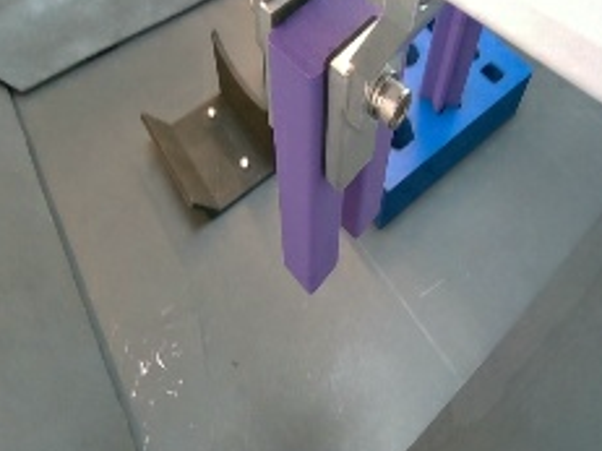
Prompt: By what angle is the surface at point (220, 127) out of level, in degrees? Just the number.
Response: 2

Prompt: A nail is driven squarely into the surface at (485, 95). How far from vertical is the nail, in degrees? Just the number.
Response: 2

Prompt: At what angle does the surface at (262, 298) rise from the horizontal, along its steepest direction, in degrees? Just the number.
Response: 0

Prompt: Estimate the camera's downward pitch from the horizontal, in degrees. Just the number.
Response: 56

